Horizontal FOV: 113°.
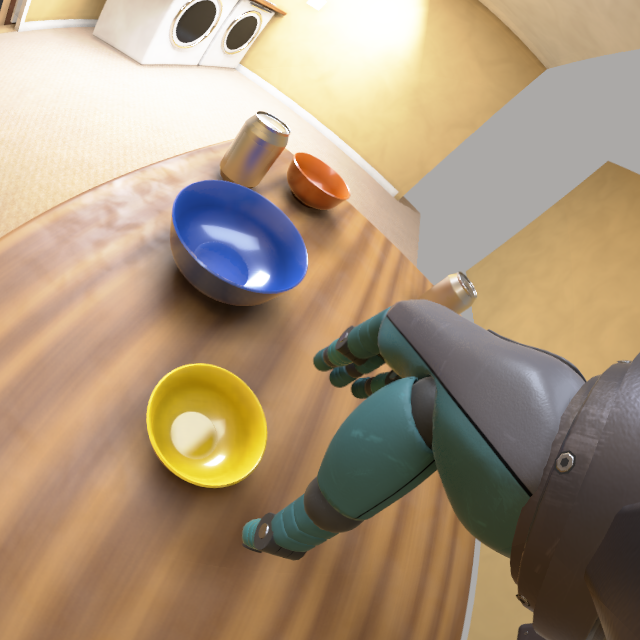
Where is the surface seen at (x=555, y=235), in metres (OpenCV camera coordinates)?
(2.703, -0.970, 2.938)

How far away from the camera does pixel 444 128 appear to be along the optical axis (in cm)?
319.7

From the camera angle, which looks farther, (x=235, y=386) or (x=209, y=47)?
(x=209, y=47)

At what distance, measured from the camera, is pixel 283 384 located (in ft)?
0.893

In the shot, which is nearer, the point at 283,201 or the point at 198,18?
the point at 283,201

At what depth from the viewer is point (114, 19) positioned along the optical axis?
1.689 meters

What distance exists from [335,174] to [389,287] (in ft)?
0.661

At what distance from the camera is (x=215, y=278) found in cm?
21.7

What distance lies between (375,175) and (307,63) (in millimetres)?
1734

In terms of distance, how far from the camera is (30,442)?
4.94 inches

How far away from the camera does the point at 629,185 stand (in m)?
2.117

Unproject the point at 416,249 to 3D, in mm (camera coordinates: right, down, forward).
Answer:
(1044, -763, 3335)

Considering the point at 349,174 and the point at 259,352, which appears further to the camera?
the point at 349,174

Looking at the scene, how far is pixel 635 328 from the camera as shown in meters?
1.501

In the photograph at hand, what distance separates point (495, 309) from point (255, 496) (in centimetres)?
355.8

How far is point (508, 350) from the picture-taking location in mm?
67

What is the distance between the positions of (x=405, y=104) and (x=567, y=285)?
8.864 ft

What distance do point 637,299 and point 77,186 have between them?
3575mm

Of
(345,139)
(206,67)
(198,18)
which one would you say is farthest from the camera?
(345,139)

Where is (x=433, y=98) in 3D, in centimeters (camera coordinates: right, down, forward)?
(133.3, -260.2, 301.4)

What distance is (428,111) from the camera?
3.132 meters

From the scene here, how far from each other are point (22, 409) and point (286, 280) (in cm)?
23.7

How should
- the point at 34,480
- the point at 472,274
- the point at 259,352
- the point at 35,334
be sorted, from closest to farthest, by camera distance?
1. the point at 34,480
2. the point at 35,334
3. the point at 259,352
4. the point at 472,274
